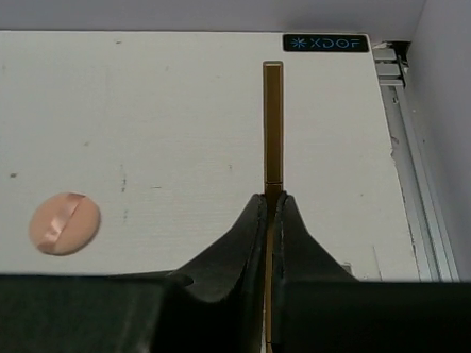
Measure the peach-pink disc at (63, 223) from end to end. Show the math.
True size ≈ 6.2 cm
Opposite edges: (30, 223), (99, 223)
Size in pixels = 99 − 30 = 69 px
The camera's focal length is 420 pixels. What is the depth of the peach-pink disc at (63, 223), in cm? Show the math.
Depth = focal length × true size ÷ size in pixels = 420 × 6.2 ÷ 69 = 37.7 cm
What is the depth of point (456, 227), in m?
0.41
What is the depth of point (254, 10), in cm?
51.8
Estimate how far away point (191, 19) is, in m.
0.53
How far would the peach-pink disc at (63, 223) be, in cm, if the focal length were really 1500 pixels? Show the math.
Depth = focal length × true size ÷ size in pixels = 1500 × 6.2 ÷ 69 = 134.8 cm
